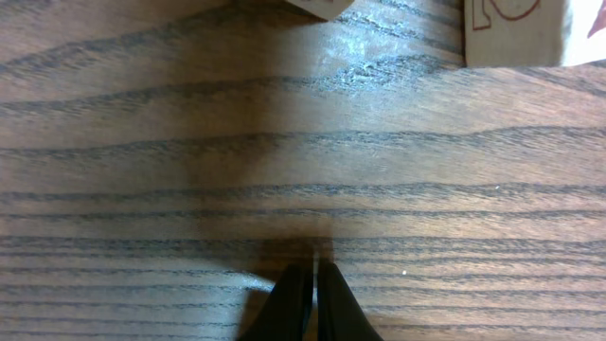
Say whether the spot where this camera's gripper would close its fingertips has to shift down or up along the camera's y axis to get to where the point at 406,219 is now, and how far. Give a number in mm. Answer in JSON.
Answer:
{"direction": "up", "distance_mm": 19}

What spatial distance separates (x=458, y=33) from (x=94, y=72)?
0.301 ft

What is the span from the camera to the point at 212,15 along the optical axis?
0.07 metres

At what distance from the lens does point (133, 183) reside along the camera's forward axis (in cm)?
8.3

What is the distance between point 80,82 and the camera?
2.92 inches

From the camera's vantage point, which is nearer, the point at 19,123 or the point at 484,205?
the point at 19,123

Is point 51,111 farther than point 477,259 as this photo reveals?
No

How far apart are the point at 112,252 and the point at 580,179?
0.14 metres

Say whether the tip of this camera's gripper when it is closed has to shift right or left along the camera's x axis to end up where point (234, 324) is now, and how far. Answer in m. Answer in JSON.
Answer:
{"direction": "left", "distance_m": 0.022}

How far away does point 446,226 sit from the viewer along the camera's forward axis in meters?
0.10

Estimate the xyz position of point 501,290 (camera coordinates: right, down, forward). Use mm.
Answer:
(69, 42, 107)

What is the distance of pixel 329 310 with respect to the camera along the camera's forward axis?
67 millimetres

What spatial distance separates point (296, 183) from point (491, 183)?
0.197 feet

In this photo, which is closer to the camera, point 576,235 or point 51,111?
point 51,111

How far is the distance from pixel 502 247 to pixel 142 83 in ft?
0.39

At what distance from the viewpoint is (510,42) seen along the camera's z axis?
0.208ft

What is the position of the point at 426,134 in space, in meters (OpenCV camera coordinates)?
(0.035, -0.010, 0.087)

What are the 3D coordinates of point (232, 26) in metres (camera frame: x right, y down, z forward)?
(-0.017, -0.035, 0.074)

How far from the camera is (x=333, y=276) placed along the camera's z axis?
0.08 meters

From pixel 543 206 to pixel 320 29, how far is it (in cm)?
8.9

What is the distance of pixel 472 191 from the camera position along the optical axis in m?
0.09

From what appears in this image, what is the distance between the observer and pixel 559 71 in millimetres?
85

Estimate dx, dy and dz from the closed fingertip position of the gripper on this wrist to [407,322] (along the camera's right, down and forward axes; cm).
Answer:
(3.7, 1.9, 1.2)

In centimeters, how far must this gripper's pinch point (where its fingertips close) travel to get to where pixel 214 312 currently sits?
3.0

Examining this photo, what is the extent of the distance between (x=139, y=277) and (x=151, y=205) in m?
0.02
